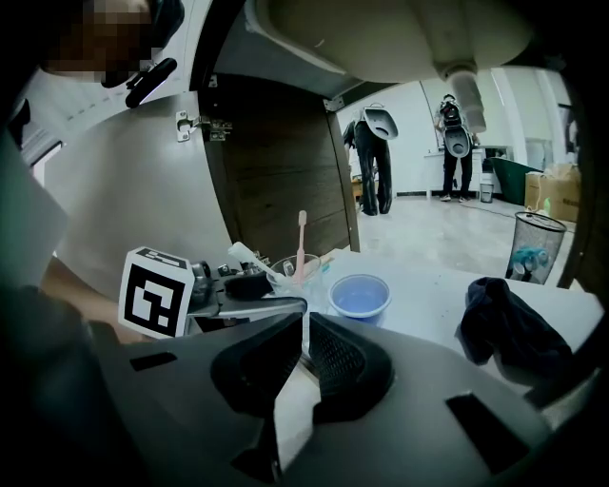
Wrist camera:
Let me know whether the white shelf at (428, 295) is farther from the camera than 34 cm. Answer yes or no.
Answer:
no
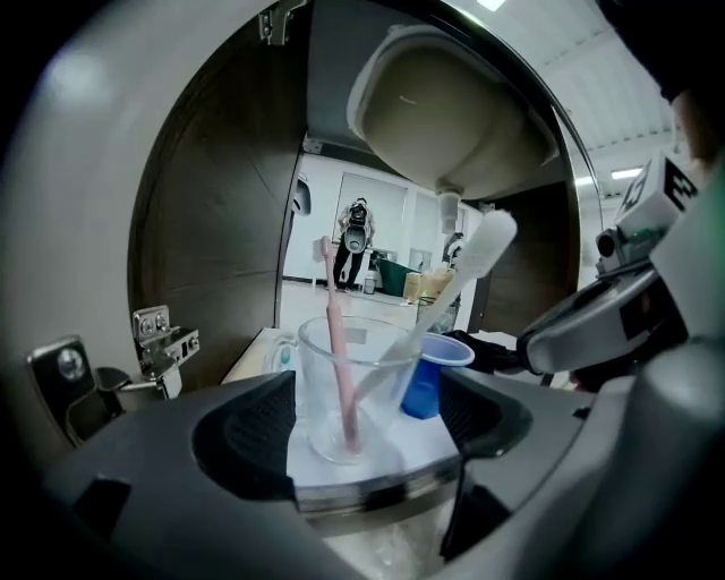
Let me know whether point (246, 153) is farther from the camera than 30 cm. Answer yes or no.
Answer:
no
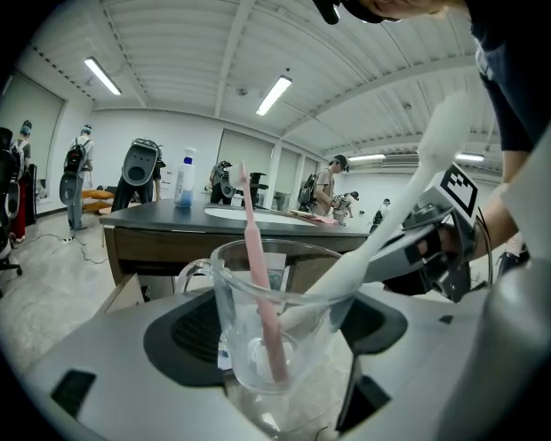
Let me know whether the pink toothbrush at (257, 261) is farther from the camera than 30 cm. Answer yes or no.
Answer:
no
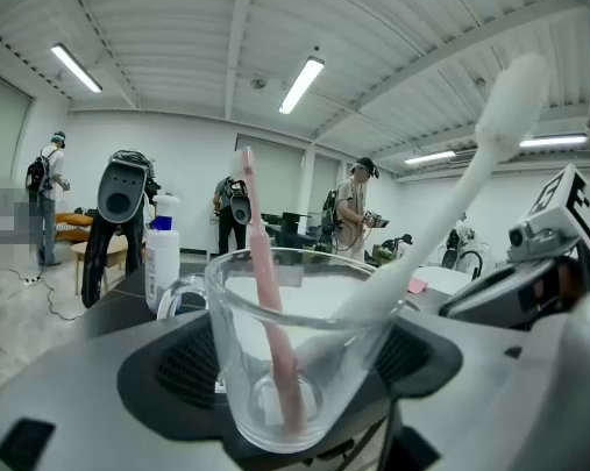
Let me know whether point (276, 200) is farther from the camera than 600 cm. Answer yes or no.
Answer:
no
